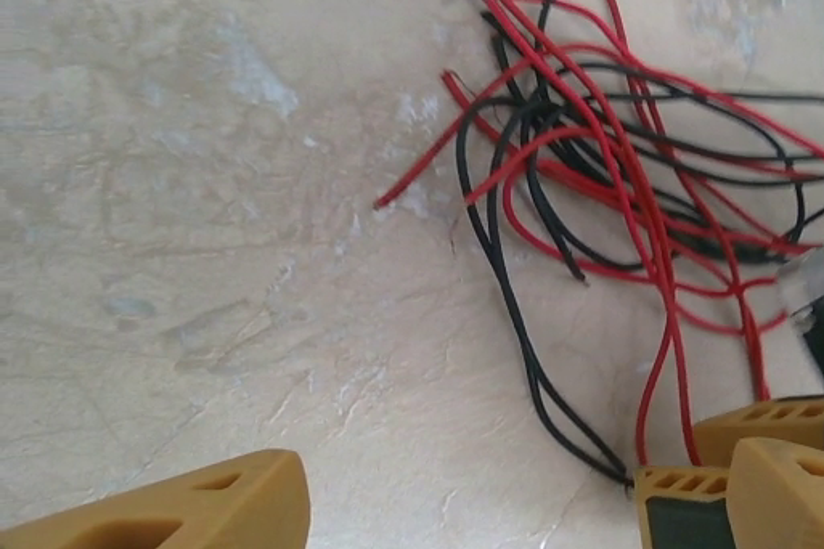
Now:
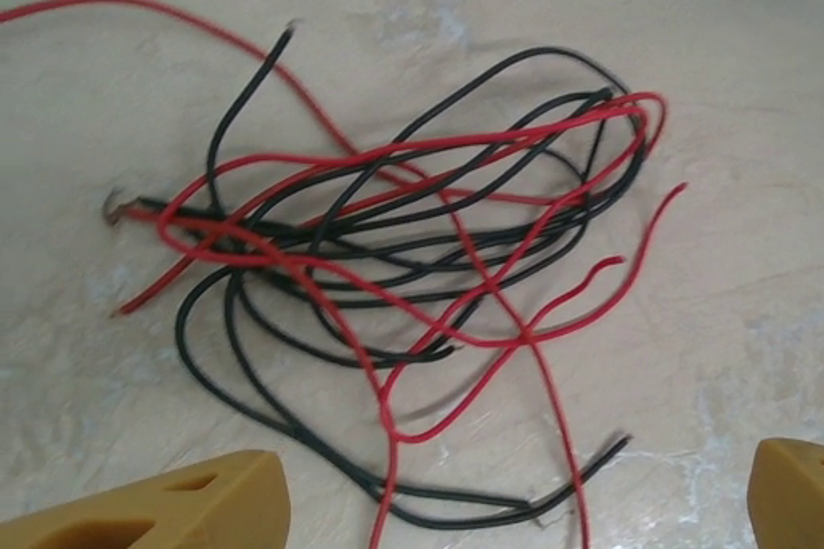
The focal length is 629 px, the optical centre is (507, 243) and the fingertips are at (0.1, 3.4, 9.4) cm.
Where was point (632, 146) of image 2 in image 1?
out of view
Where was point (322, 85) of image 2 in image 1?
[636, 34]
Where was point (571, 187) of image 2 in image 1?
[790, 229]
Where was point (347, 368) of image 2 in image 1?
[573, 285]
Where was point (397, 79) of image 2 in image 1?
[693, 62]
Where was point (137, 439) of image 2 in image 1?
[389, 260]
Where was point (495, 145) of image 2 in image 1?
[774, 157]
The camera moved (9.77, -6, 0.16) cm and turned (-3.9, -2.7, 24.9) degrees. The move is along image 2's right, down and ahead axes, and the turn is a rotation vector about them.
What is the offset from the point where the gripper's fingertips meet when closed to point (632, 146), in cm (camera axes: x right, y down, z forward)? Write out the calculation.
Match in image 1: out of view, so can't triangulate
Depth by eye ≈ 29.1 cm
Right of the camera = (x - centre x) × depth / focal length = (632 - 507) × 29.1 / 629 = 5.8 cm
Down from the camera = (y - centre y) × depth / focal length = (146 - 243) × 29.1 / 629 = -4.5 cm
Offset = (right, down, depth) - fingertips = (5.8, -4.5, 29.1) - (0.1, 3.4, 9.4) = (5.7, -7.9, 19.7) cm
Between the fingers? no
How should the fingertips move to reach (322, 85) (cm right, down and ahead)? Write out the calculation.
Match in image 1: (636, 34)
Lens distortion: small
Without the rotation = (636, 34) rotated by (3.9, 2.7, -24.9) degrees = (557, -58)
Shift in x = 557 - 322 = 235 px
Pixels from centre = 557 - 507 = 50 px
Depth = (focal length × move right - pixels from centre × move ahead) / shift = (629 × 9.77 - 50 × 0.16) / 235 = (6145.33 - 8) / 235 = 6137.33 / 235 = 26.1 cm
Right of the camera = (x - centre x) × depth / focal length = (322 - 507) × 26.1 / 629 = -7.7 cm
Down from the camera = (y - centre y) × depth / focal length = (85 - 243) × 26.1 / 629 = -6.6 cm
Offset = (right, down, depth) - fingertips = (-7.7, -6.6, 26.1) - (0.1, 3.4, 9.4) = (-7.8, -10.0, 16.7) cm
Between the fingers? no
